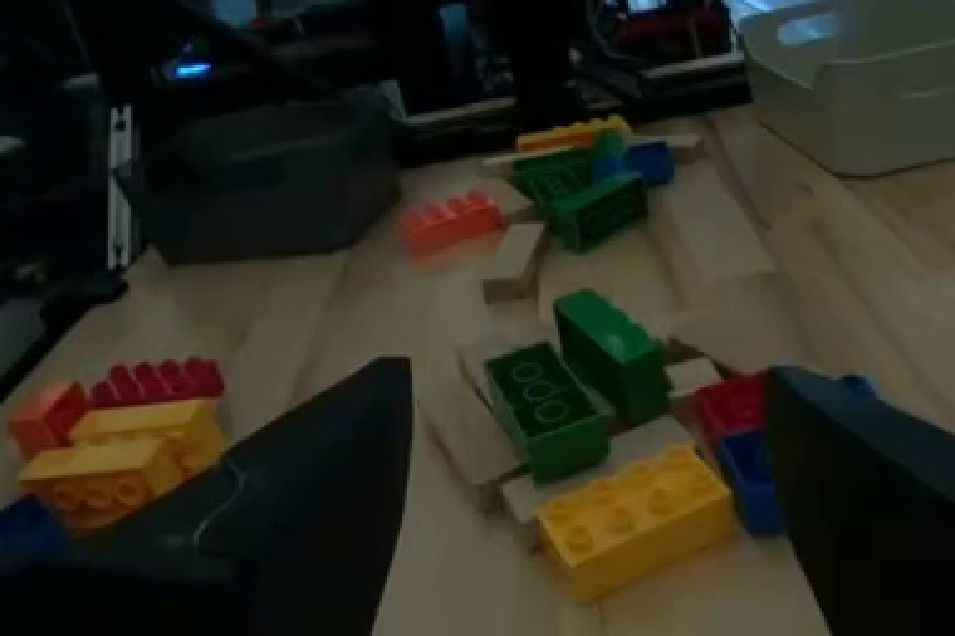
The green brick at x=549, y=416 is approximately 3.4 centimetres in width.
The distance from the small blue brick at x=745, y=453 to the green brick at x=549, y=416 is 7.4 centimetres.
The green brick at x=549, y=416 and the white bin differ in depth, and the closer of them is the green brick.
